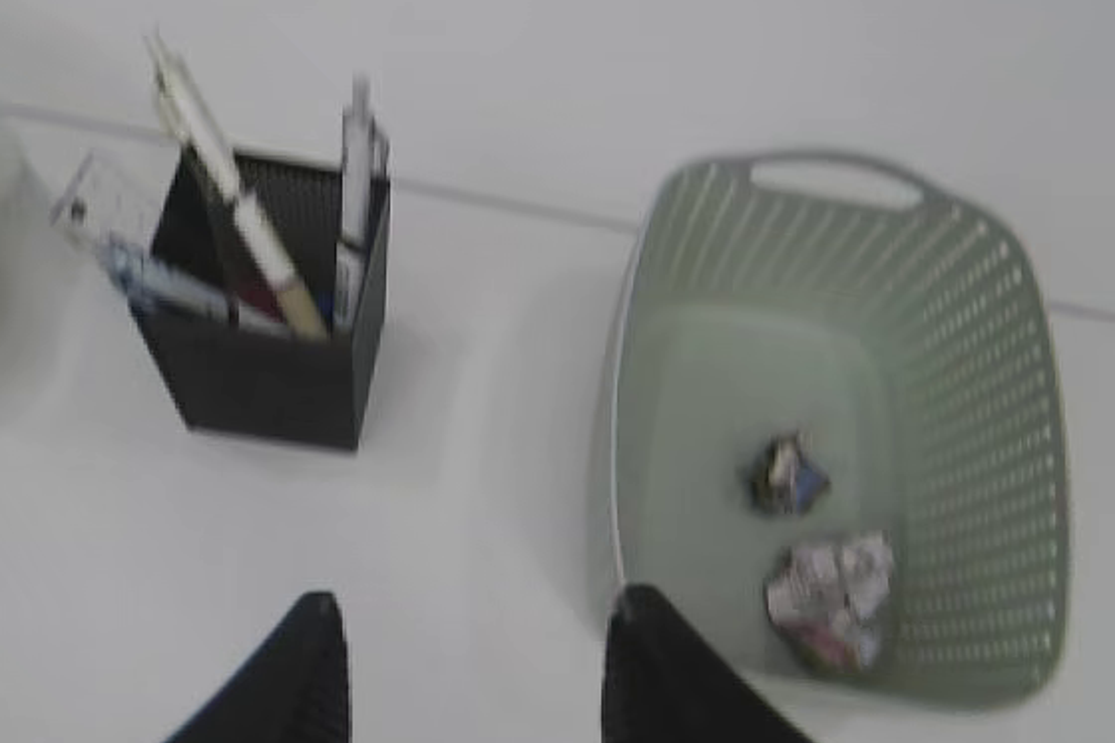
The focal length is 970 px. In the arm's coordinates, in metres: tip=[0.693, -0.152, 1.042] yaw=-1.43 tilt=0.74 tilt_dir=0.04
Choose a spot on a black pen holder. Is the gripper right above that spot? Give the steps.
Black pen holder: pixel (235, 381)
Where the gripper would land: (403, 692)
Error right in the image: about -0.062 m
Error up in the image: about 0.105 m
Image right, in the arm's axes = (cos(yaw), sin(yaw)) = (cos(-1.43), sin(-1.43)) = (0.140, -0.990)
Image up, in the arm's axes = (-sin(yaw), cos(yaw)) = (0.990, 0.140)
Move = error right * image right + error up * image up = -0.062 * (0.140, -0.990) + 0.105 * (0.990, 0.140) = (0.095, 0.076) m
Goal = tip + move = (0.693, -0.152) + (0.095, 0.076) = (0.788, -0.076) m
Length of the move = sqrt(0.095^2 + 0.076^2) = 0.122 m
Lined up (within 0.02 m)? 0.122 >= 0.02, so no
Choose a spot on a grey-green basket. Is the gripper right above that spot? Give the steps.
Grey-green basket: pixel (883, 331)
Where the gripper would land: (403, 692)
Error right in the image: about 0.211 m
Error up in the image: about 0.151 m
Image right, in the arm's axes = (cos(yaw), sin(yaw)) = (cos(-1.43), sin(-1.43)) = (0.140, -0.990)
Image up, in the arm's axes = (-sin(yaw), cos(yaw)) = (0.990, 0.140)
Move = error right * image right + error up * image up = 0.211 * (0.140, -0.990) + 0.151 * (0.990, 0.140) = (0.179, -0.188) m
Goal = tip + move = (0.693, -0.152) + (0.179, -0.188) = (0.872, -0.340) m
Length of the move = sqrt(0.179^2 + (-0.188)^2) = 0.260 m
Lined up (within 0.02 m)? 0.260 >= 0.02, so no
